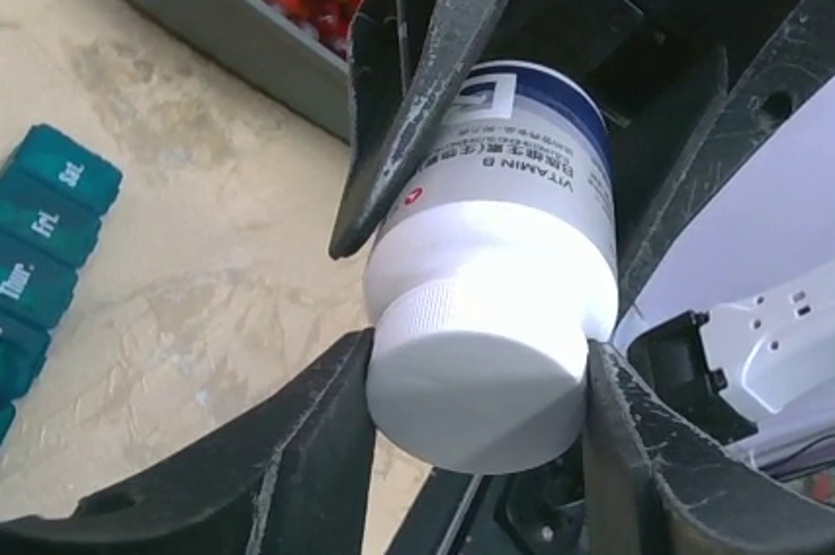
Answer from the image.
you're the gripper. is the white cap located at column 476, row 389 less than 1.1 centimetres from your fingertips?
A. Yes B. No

B

